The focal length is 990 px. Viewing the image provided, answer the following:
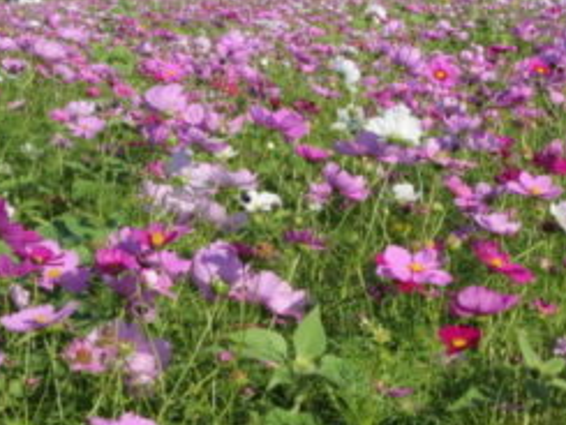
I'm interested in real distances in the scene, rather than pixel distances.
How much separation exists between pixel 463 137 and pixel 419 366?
81 centimetres

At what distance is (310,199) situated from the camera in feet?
6.72

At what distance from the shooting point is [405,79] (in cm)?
308

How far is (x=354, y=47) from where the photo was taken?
436 cm

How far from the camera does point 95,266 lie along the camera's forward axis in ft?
4.45

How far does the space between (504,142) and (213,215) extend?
2.74ft

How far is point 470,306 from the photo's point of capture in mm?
1188

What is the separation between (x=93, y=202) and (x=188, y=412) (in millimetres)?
1274

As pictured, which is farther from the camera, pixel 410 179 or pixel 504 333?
pixel 410 179

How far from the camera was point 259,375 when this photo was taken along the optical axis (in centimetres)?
151

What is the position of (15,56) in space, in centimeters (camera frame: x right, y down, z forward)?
(-111, -65, 427)

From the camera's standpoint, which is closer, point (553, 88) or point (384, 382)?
point (384, 382)

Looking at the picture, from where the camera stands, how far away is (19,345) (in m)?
1.48

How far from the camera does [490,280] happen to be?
5.80ft

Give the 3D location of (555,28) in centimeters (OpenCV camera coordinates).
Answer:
(124, -84, 441)

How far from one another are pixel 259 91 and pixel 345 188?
135 centimetres

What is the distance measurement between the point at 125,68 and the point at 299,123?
253cm

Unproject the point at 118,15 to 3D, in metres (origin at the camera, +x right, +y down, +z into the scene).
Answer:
(-1.13, -1.38, 7.05)

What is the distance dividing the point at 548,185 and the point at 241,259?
0.63 m

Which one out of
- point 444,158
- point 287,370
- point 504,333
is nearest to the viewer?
point 287,370

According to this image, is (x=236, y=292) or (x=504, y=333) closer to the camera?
(x=236, y=292)

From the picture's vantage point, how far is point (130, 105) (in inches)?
116

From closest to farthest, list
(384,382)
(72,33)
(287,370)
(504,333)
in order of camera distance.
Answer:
(287,370) → (384,382) → (504,333) → (72,33)
